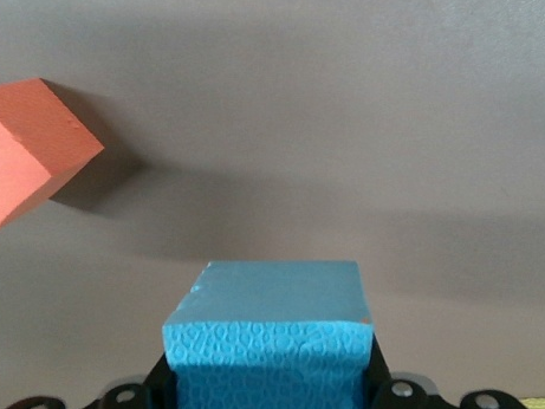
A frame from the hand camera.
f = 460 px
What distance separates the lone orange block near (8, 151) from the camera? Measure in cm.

25.1 cm

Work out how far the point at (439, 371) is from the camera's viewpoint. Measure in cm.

33.7 cm

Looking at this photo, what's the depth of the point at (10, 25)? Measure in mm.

286 mm

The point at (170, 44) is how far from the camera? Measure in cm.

27.5 cm

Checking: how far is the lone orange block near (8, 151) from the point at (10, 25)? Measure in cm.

9.2 cm

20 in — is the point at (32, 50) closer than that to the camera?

Yes

